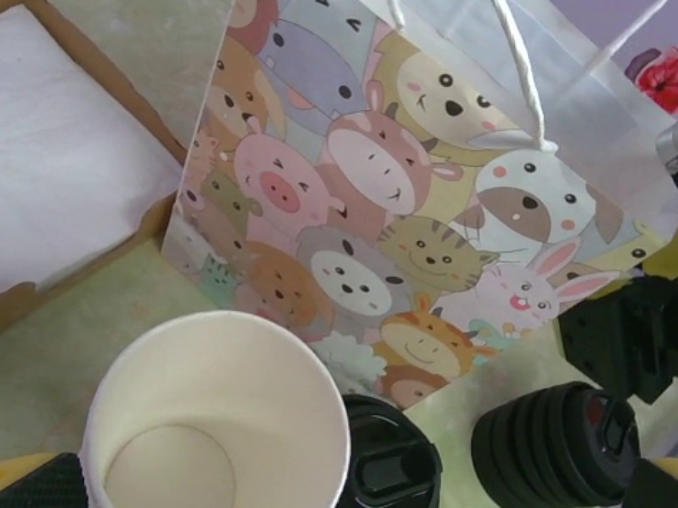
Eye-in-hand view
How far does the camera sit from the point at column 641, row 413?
56.7 centimeters
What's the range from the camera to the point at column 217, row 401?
25.5 centimeters
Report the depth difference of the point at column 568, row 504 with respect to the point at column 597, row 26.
-32.0 centimeters
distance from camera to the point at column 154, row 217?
40.2 centimeters
